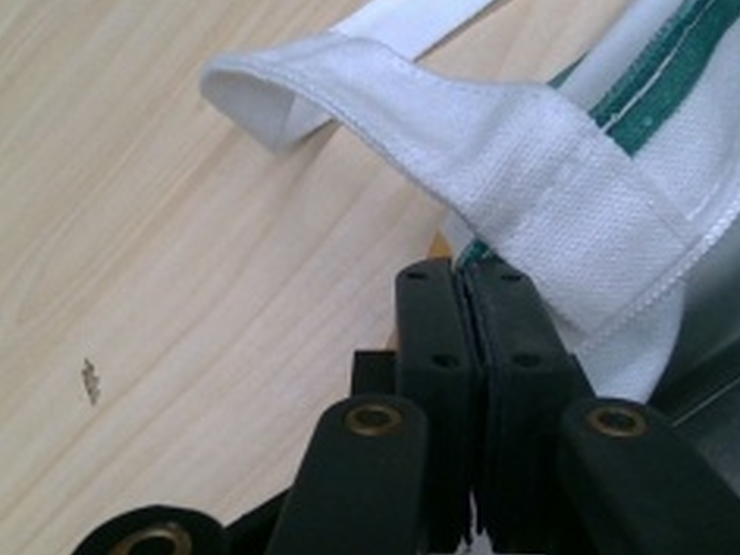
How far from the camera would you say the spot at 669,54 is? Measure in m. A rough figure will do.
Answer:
About 0.12 meters
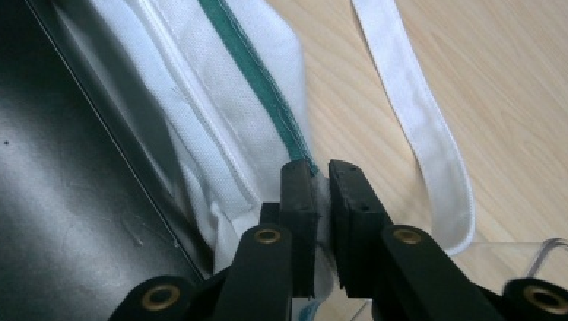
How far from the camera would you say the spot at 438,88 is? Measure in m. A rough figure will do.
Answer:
About 0.21 meters
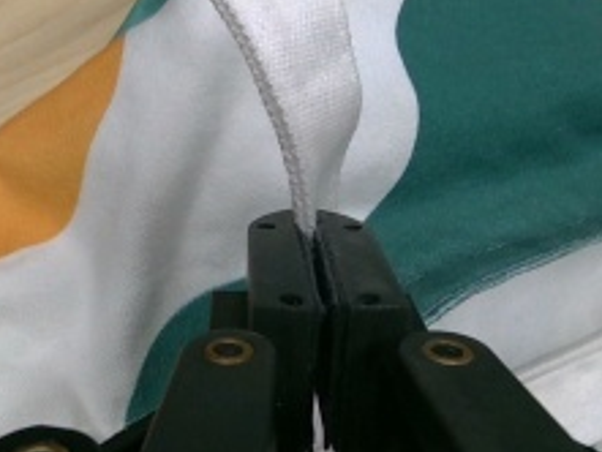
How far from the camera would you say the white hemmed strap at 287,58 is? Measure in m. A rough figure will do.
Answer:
About 0.10 meters
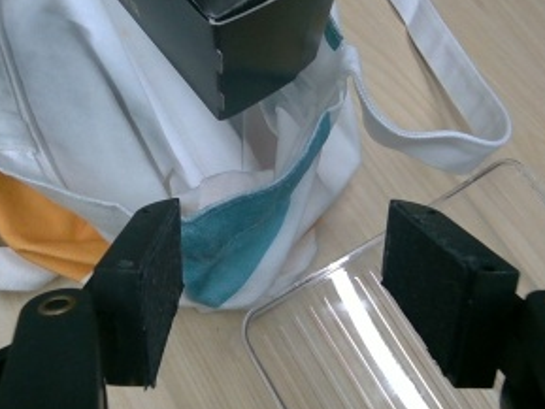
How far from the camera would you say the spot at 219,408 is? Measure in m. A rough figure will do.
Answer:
About 0.21 meters
